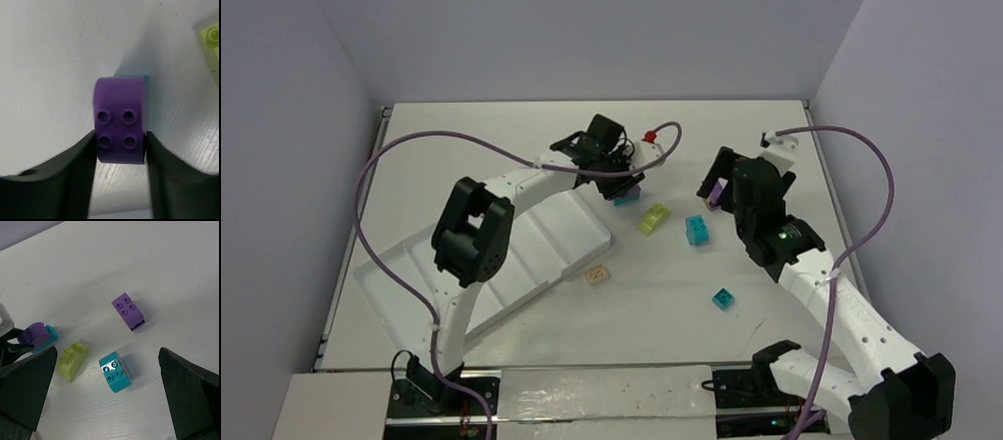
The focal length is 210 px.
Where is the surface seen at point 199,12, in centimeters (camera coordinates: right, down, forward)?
(6.9, -7.5, 15.1)

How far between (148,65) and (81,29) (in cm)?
6.6

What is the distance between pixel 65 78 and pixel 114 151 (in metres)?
0.093

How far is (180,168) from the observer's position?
0.082m

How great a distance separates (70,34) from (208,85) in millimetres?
125

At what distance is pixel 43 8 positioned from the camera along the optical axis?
0.604 feet

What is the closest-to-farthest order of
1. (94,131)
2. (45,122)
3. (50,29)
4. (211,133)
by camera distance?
1. (94,131)
2. (211,133)
3. (50,29)
4. (45,122)

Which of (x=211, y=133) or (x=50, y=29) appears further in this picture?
(x=50, y=29)

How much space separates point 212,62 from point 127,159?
0.292ft

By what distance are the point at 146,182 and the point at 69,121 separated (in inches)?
3.64

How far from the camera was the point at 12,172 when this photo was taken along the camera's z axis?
229 mm

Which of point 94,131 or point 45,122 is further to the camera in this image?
point 45,122

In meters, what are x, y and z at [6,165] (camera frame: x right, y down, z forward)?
(-0.110, 0.060, 0.230)

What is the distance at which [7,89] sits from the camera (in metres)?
0.210

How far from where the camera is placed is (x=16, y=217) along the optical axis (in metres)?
0.046

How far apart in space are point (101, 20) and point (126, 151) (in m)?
0.111

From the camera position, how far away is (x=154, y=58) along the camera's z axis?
6.57 inches

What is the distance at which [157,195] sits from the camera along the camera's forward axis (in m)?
0.088

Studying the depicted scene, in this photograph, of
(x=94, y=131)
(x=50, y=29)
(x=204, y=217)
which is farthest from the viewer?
(x=50, y=29)

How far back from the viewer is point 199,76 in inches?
6.29

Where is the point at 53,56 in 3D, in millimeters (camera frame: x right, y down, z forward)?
(-50, -48, 191)

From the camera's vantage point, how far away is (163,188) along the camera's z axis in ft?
0.242

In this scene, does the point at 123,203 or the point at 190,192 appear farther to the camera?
the point at 123,203
